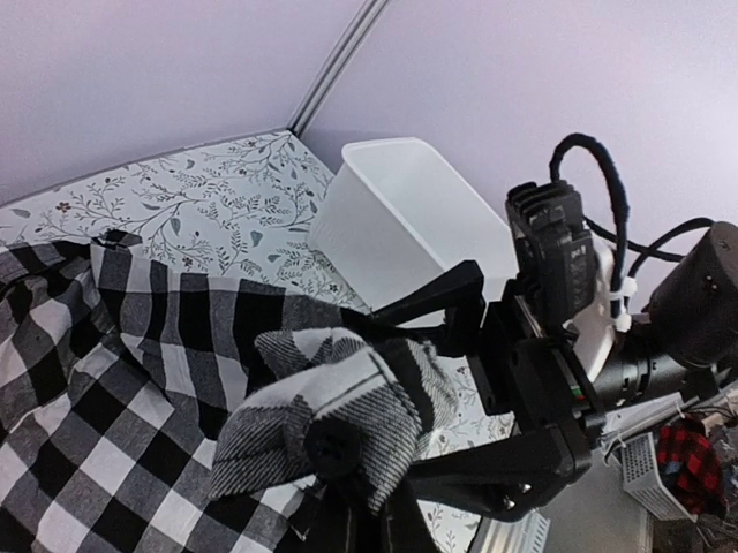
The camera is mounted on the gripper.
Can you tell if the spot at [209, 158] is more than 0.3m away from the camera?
yes

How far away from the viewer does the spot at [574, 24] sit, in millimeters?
496mm

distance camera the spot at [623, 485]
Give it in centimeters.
68.4cm

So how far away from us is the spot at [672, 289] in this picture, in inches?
6.2in

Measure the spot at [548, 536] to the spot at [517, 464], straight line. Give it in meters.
0.554m

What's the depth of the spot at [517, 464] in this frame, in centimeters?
13.1cm

